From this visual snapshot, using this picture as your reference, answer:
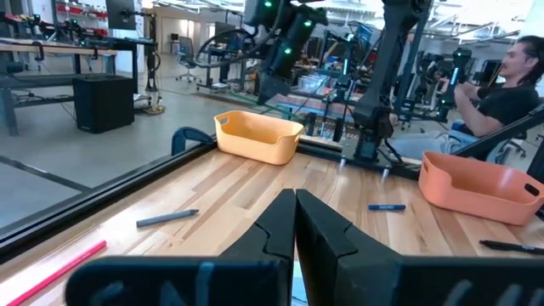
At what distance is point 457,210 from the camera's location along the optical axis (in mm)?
534

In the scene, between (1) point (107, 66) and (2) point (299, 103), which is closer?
(2) point (299, 103)

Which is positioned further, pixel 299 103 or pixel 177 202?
pixel 299 103

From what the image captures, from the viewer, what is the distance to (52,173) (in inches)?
84.00

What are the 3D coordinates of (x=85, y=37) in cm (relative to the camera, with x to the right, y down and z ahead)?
(-229.5, -143.3, 331.9)

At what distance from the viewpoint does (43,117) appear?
128.51 inches

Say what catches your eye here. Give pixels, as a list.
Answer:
- person [510, 85]

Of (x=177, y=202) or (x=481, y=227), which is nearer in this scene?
(x=177, y=202)

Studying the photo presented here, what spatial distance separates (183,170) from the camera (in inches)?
21.67

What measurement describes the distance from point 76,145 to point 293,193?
10.545 feet

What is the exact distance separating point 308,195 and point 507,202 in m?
0.58

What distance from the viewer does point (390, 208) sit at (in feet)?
1.68

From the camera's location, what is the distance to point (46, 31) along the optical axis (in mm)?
2963

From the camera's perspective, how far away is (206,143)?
666 millimetres

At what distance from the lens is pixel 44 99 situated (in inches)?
126.14

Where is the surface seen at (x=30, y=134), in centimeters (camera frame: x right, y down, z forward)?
(-247.3, -21.0, 276.6)

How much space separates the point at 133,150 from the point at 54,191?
88.7cm

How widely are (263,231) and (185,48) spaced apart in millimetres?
4891
